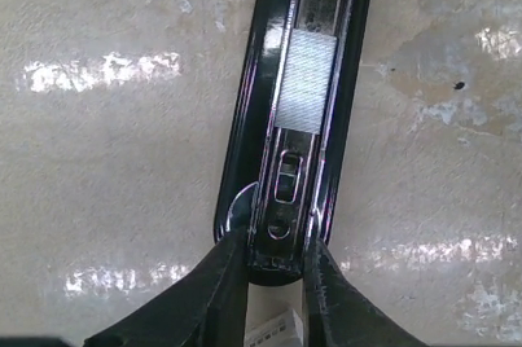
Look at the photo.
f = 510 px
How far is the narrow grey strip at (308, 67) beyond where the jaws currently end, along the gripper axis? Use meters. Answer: Around 0.038 m.
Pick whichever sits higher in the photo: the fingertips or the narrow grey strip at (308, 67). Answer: The narrow grey strip at (308, 67).
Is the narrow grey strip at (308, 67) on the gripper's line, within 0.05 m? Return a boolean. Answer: True
